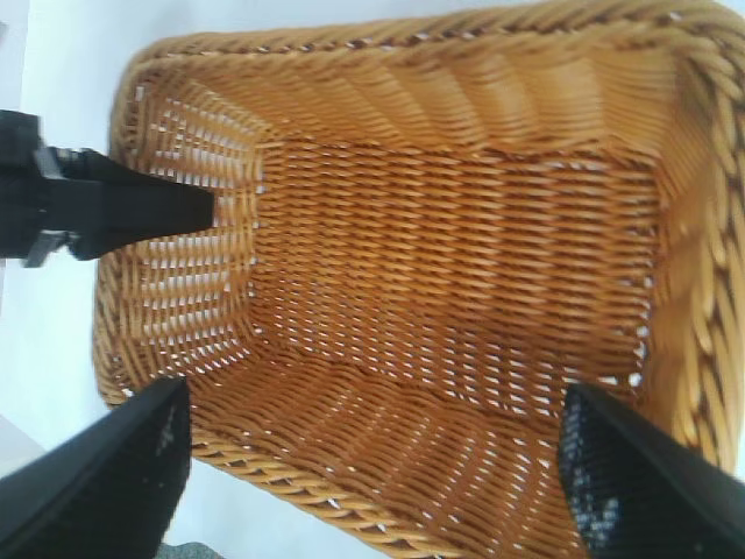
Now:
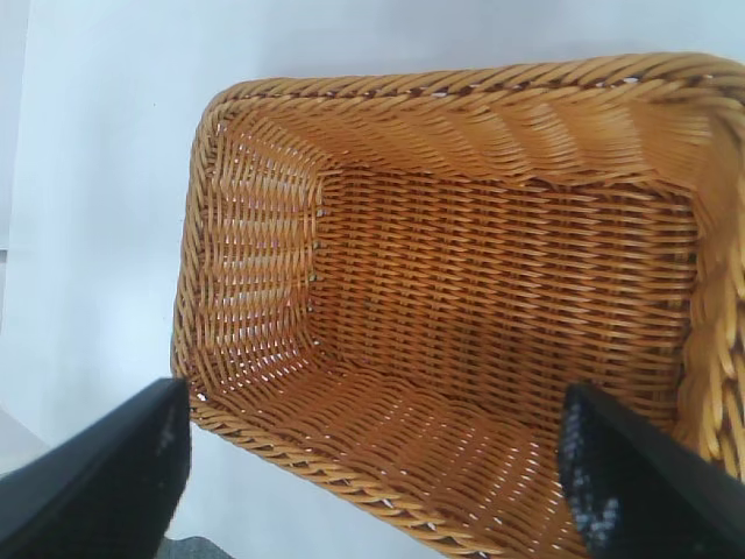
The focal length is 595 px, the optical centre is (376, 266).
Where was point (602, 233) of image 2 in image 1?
[560, 205]
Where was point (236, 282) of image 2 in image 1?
[166, 265]
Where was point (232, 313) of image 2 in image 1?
[161, 300]
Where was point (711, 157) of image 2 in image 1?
[679, 115]
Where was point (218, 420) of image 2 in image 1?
hidden
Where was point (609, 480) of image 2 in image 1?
on the gripper
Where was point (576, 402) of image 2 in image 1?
on the gripper
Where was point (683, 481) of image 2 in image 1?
on the gripper
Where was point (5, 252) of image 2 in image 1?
out of view
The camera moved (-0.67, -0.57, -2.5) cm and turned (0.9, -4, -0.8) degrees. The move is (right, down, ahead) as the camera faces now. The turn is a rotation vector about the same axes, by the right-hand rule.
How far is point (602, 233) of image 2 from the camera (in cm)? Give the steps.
In image 1: (560, 205)
Lens distortion: small
With the camera's turn undone = (560, 205) rotated by (-0.9, 4, 0.8) degrees = (607, 216)
Disparity in y = 216 − 233 = -17 px
Pixels from centre = 216 − 266 = -50 px
Depth = (focal length × move down − pixels from centre × move ahead) ÷ disparity = (595 × (-0.57) − (-50) × (-2.5)) ÷ (-17) = (-339.15 − 125) ÷ (-17) = -464.15 ÷ (-17) = 27.3 cm
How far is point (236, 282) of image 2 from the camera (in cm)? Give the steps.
In image 1: (166, 265)
Lens distortion: small
With the camera's turn undone = (166, 265) rotated by (-0.9, 4, 0.8) degrees = (212, 272)
Disparity in x = 212 − 236 = -24 px
Pixels from centre = 212 − 376 = -164 px
Depth = (focal length × move right − pixels from centre × move ahead) ÷ disparity = (595 × (-0.67) − (-164) × (-2.5)) ÷ (-24) = (-398.65 − 410) ÷ (-24) = -808.65 ÷ (-24) = 33.7 cm
